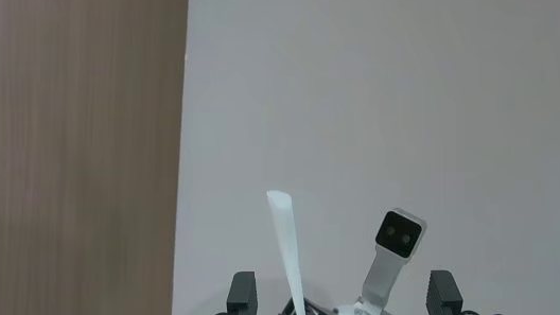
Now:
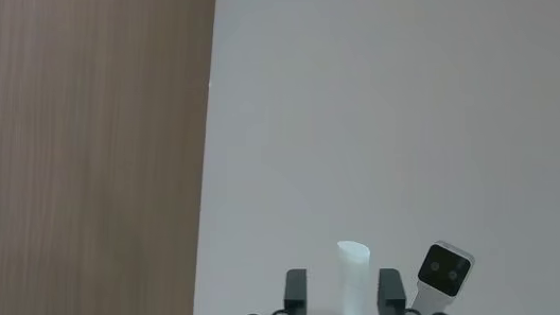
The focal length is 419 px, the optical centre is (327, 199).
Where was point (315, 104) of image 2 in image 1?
[289, 80]
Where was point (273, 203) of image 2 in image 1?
[249, 176]
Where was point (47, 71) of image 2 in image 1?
[21, 45]
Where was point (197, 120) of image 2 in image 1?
[174, 95]
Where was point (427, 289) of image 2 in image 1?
[384, 251]
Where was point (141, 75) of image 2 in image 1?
[116, 50]
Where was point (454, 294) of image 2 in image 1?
[407, 256]
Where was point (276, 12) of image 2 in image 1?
out of view
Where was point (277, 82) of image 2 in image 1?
[252, 58]
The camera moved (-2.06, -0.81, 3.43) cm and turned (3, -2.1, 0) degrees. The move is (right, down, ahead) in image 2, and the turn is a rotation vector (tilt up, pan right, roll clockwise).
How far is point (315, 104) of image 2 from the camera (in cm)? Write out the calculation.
In image 1: (289, 80)
Lens distortion: small
Without the rotation = (289, 80) rotated by (-3, 2.1, 0) degrees = (305, 104)
Shift in x = 305 − 315 = -10 px
Pixels from centre = 305 − 327 = -22 px
Depth = (focal length × move right − pixels from centre × move ahead) / shift = (419 × (-2.06) − (-22) × 3.43) / (-10) = (-863.14 − (-75.46)) / (-10) = -787.68 / (-10) = 78.8 cm
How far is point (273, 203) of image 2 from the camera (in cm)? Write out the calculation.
In image 1: (249, 176)
Lens distortion: small
Without the rotation = (249, 176) rotated by (-3, 2.1, 0) degrees = (265, 198)
Shift in x = 265 − 273 = -8 px, too small to triangulate
Depth ≈ 81.6 cm
